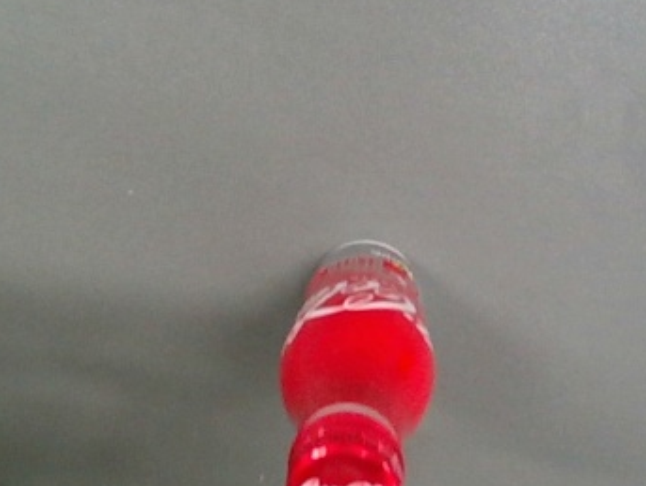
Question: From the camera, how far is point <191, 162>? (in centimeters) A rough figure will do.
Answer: 34 centimeters

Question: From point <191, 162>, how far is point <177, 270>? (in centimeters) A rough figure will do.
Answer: 5 centimeters

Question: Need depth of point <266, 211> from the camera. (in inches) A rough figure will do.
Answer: 13 inches

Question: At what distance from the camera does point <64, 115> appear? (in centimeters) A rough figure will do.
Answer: 34 centimeters

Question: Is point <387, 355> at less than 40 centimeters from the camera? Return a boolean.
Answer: true

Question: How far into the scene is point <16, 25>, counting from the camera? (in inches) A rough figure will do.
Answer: 13 inches

